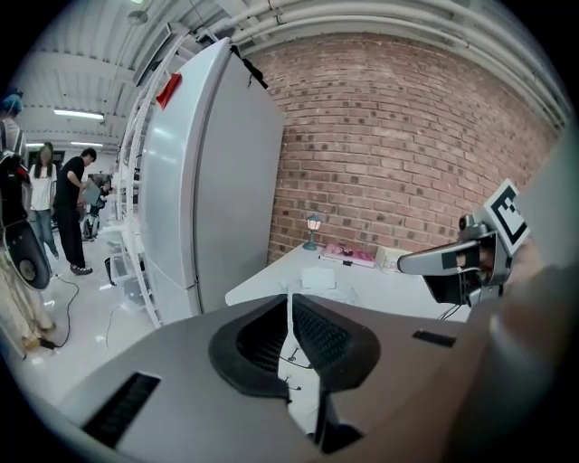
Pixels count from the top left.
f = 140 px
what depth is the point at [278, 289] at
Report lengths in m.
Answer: Roughly 0.348 m.
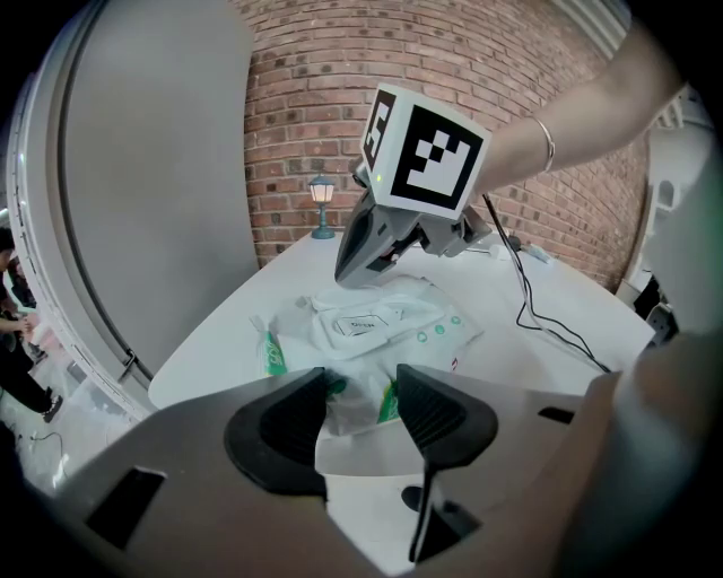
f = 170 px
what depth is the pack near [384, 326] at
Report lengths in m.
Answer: Roughly 0.114 m.
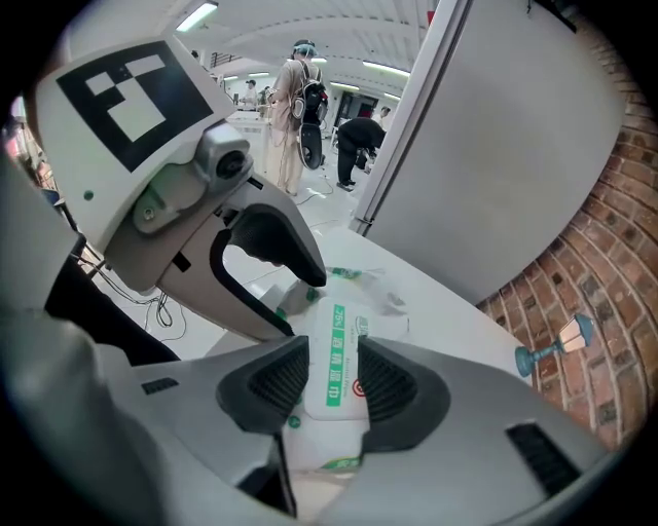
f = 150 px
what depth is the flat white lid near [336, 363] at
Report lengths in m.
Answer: Roughly 0.105 m.
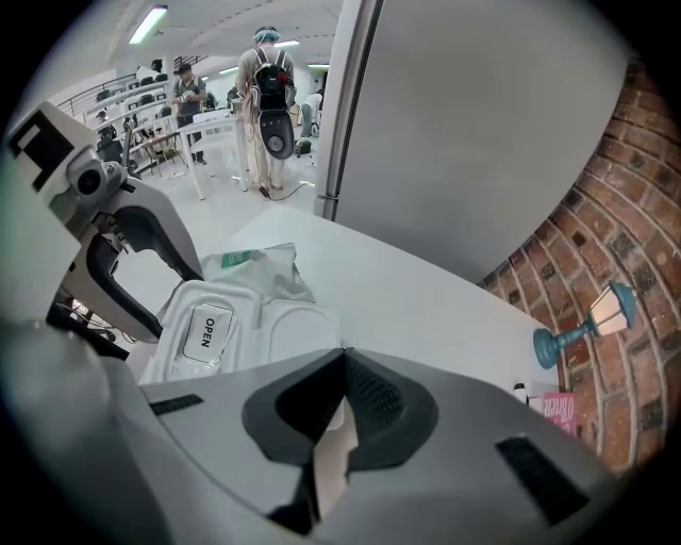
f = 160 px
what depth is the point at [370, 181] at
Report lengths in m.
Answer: Roughly 0.330 m.
